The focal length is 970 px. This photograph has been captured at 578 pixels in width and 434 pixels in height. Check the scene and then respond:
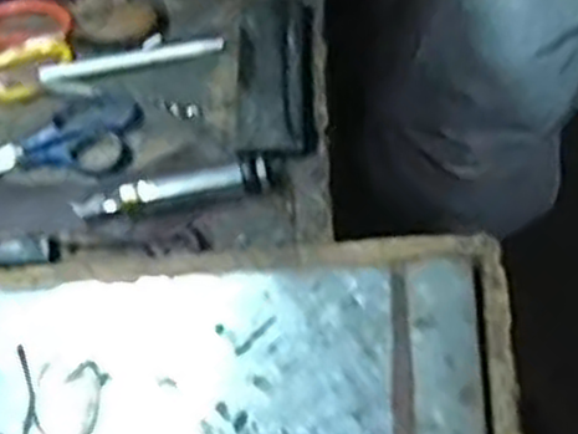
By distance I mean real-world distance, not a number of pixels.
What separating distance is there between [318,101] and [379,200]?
0.70m

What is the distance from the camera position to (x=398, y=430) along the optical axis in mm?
569

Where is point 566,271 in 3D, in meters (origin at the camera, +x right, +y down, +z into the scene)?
(0.430, 0.085, 1.487)

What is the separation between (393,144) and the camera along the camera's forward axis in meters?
1.38

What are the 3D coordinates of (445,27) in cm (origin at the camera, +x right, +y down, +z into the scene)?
(20.4, -24.7, 125.4)

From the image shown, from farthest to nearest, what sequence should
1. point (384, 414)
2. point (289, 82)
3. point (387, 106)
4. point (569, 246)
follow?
point (569, 246) → point (387, 106) → point (289, 82) → point (384, 414)

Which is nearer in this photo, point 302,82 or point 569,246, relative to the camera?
point 302,82

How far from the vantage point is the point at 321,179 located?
706 mm

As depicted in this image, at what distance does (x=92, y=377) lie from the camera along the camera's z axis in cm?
62.0

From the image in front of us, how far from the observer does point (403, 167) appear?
1.40 metres

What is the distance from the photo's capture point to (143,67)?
0.77 m

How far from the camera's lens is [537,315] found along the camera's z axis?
1.45 metres

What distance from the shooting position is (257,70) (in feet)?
2.46

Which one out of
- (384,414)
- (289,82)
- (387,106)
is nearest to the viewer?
(384,414)

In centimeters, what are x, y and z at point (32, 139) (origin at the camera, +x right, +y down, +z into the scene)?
(-19.4, -5.9, 74.6)

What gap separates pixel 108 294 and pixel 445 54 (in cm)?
75.9

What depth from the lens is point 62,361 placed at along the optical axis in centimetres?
62.7

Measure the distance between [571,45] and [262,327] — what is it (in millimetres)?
834

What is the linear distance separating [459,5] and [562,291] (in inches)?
19.78

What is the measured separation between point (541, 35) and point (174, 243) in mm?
752

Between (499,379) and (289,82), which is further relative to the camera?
(289,82)

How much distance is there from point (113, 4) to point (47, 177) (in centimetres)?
16.3
